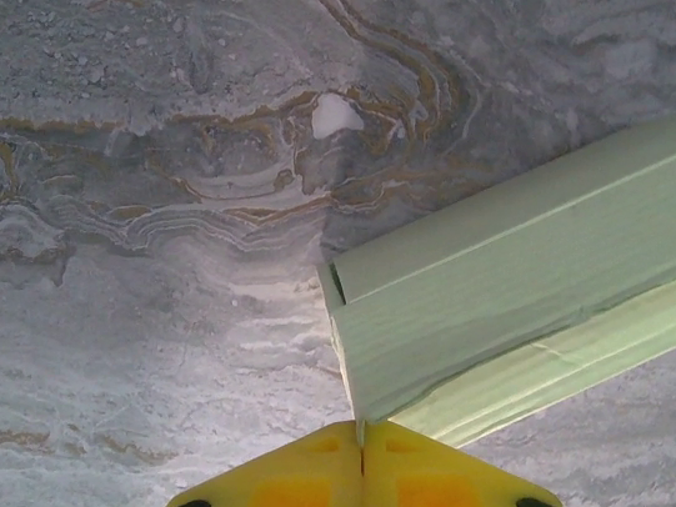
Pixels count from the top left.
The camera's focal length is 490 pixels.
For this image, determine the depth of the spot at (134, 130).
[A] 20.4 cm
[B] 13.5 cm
A
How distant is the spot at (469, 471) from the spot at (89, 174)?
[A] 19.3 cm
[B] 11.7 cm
A
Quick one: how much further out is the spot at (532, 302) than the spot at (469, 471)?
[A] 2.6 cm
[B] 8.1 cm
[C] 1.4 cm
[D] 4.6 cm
A
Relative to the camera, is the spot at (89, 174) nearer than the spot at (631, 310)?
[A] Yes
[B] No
B
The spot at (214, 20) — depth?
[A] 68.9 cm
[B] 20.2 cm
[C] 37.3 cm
B
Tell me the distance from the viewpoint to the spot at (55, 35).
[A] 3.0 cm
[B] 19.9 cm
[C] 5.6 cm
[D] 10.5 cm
B
